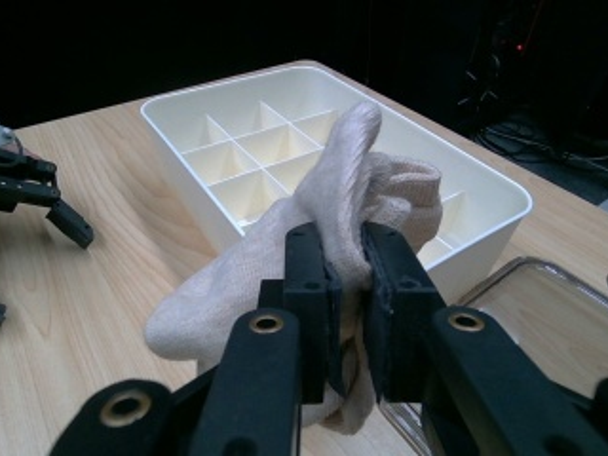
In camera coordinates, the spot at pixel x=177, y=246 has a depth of 35.2 centimetres.
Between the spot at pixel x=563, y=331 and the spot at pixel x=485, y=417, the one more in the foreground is the spot at pixel x=485, y=417.
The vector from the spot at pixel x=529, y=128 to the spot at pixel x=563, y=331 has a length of 171.9 centimetres.
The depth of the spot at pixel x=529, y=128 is 175.0 centimetres.
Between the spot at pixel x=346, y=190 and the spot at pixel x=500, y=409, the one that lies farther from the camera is the spot at pixel x=346, y=190.
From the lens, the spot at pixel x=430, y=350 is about 6.9 centimetres away.
